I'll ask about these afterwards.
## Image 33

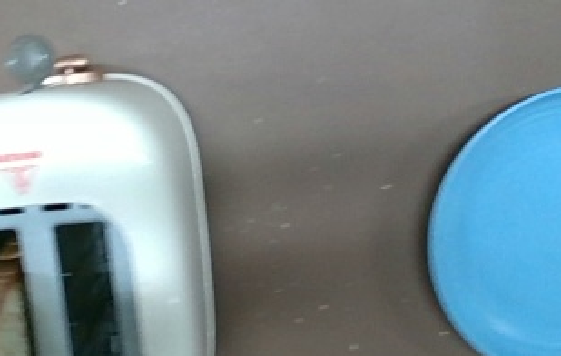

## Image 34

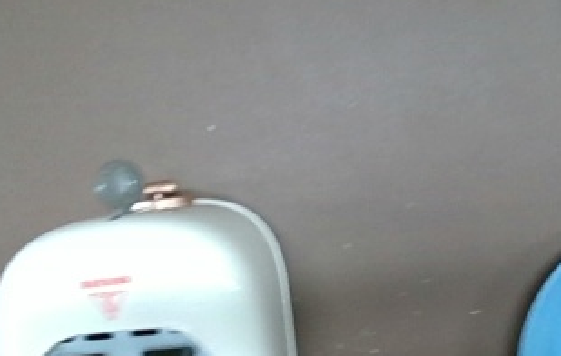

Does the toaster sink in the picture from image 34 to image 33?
no
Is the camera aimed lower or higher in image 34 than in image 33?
higher
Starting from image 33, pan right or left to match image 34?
left
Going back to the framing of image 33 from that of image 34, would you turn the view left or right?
right
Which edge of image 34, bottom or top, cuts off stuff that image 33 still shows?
bottom
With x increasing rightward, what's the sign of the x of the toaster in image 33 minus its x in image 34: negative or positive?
negative
